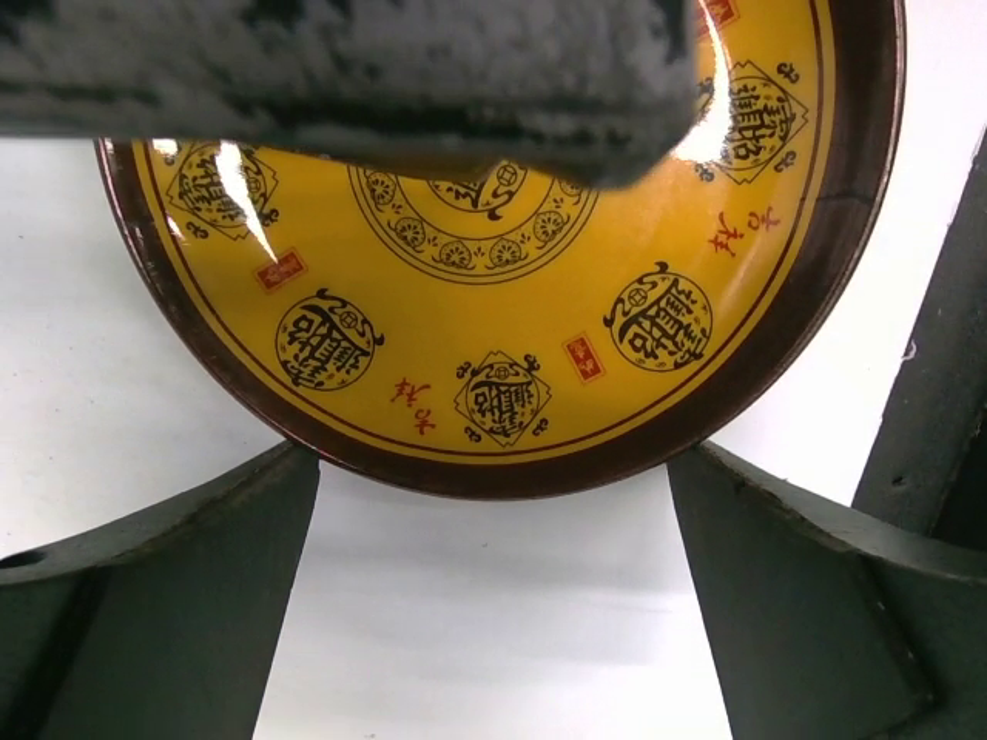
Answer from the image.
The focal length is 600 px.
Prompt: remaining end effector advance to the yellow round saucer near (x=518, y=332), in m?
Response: 0.013 meters

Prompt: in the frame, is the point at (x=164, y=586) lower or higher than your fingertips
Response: lower

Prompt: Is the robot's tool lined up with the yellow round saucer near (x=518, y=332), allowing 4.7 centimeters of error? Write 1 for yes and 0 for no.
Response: 1

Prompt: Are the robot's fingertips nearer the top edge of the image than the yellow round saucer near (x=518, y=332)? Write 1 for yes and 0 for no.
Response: 0

